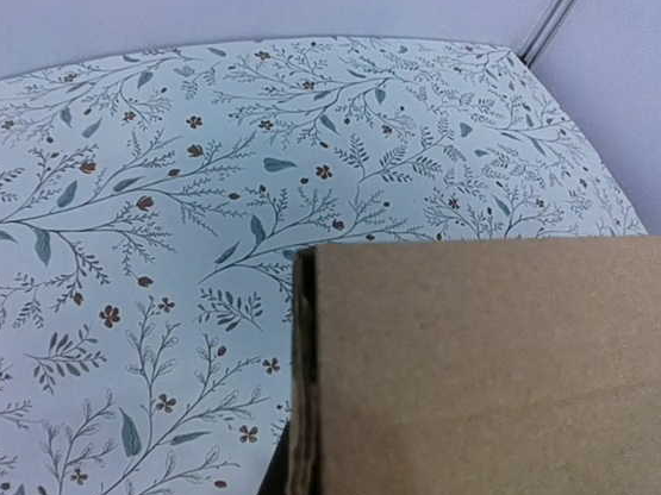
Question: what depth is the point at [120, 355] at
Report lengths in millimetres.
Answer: Estimated at 265 millimetres.

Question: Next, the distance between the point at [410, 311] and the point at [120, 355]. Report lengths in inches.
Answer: Just about 10.5 inches.

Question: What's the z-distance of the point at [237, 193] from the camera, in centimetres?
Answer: 35.6 centimetres or so.

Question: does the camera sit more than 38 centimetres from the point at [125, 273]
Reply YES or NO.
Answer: NO

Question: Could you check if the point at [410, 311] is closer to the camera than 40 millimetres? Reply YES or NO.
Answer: NO

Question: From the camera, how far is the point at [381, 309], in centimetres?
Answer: About 7.0 centimetres from the camera.

